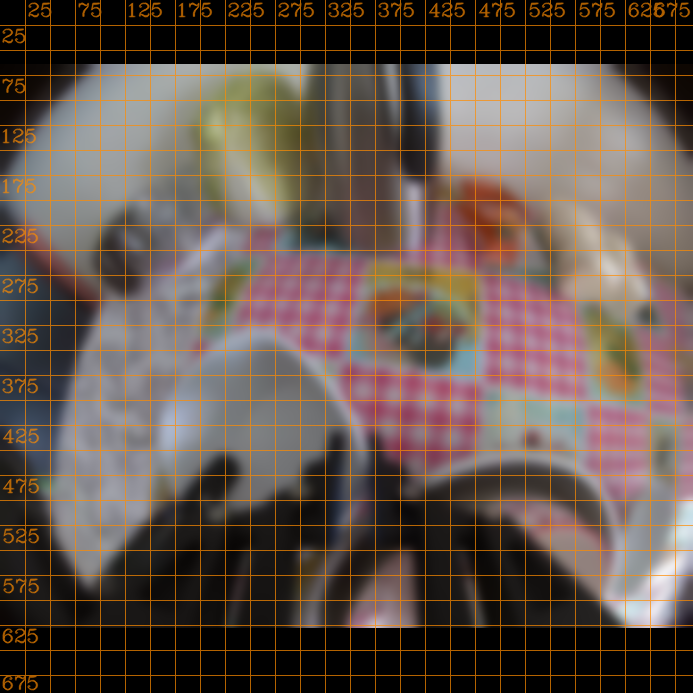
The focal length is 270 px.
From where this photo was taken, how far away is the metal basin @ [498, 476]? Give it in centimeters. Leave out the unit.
12.9
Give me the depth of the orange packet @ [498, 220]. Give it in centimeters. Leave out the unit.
21.7
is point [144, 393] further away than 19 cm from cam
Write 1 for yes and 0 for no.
1
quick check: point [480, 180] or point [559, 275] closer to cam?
point [559, 275]
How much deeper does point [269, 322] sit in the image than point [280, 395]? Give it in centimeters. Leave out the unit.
8.3
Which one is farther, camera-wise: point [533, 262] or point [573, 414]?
point [533, 262]
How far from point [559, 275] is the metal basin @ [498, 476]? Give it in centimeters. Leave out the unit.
22.2
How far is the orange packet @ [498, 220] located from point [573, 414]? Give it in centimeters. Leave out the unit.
20.9
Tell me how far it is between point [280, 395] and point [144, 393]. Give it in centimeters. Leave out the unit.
21.5
